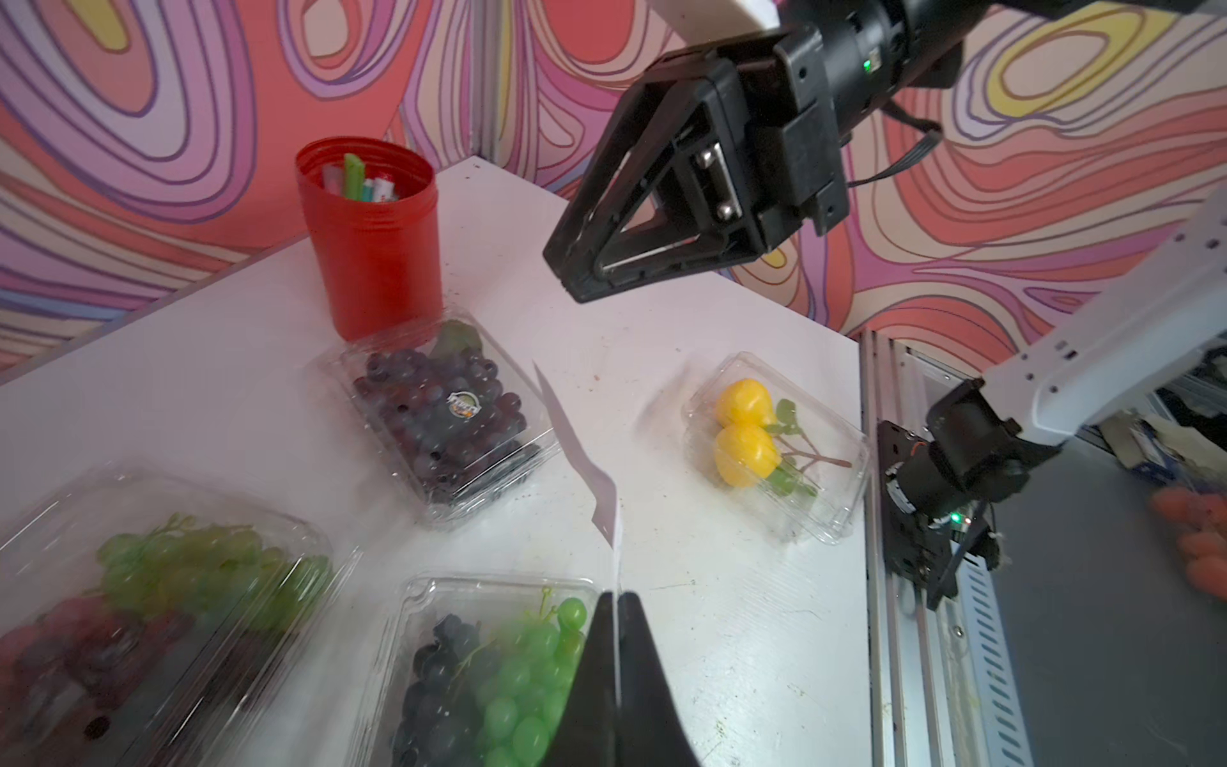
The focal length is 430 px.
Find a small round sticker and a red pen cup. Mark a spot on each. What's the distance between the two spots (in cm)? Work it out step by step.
Small round sticker: at (462, 401), depth ~ 34.4 cm
Red pen cup: at (377, 241), depth ~ 35.8 cm
Gap across the image ~ 14.5 cm
Depth gap = 35.8 - 34.4 = 1.4 cm
Total distance = sqrt(gap across the image**2 + depth gap**2) = sqrt(14.5**2 + 1.4**2) = 14.6 cm
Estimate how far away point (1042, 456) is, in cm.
38.5
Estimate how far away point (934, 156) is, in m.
0.559
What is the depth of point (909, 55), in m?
0.178
